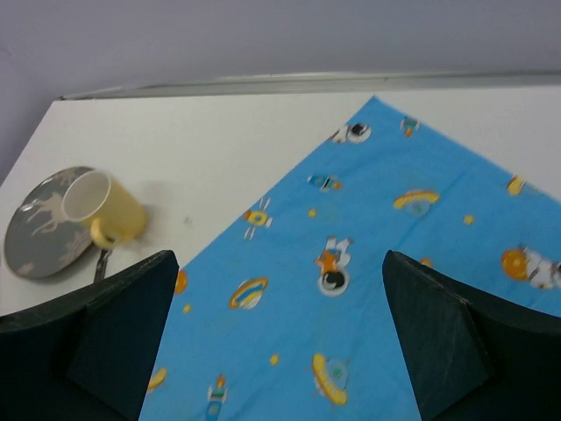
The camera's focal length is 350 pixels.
Question: In a per-half count of items, which half's total, right or left, does the yellow mug add to?
Answer: Left.

Question: Because of the yellow mug, which side of the frame is the safe lane, left or right?
Answer: Right.

